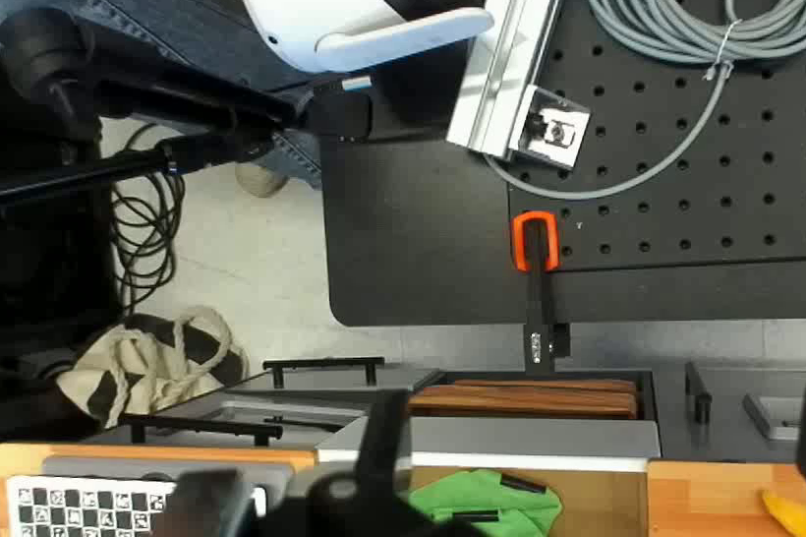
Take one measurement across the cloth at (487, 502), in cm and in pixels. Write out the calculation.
True size ≈ 13.4 cm
Opposite edges: (437, 481), (550, 530)
Size in pixels = √((550 - 437)² + (530 - 481)²) = 123 px
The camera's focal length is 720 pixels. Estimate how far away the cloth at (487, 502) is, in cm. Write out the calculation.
Depth = focal length × true size / size in pixels = 720 × 13.4 / 123 = 78.4 cm
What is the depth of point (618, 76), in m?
0.471
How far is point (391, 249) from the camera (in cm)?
53.0
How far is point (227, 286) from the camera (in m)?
1.411
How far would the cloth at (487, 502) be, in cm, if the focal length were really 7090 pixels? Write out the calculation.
Depth = focal length × true size / size in pixels = 7090 × 13.4 / 123 = 772.4 cm
